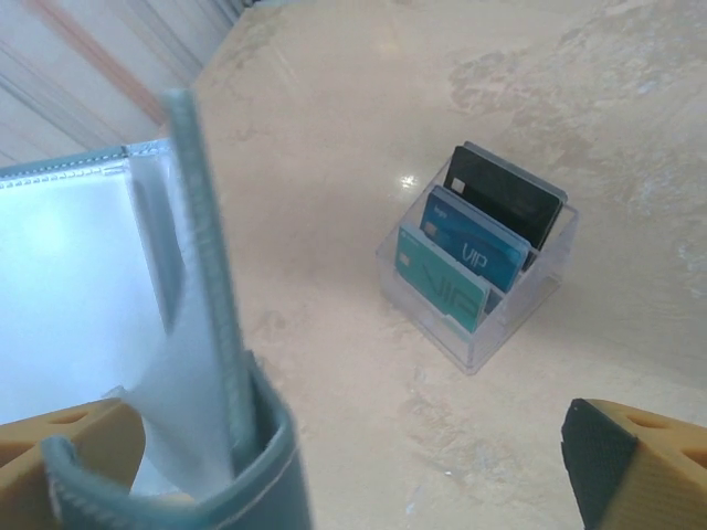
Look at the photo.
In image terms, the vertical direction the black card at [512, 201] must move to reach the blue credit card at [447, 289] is down.
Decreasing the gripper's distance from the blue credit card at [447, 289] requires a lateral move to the right.
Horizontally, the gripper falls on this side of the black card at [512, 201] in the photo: left
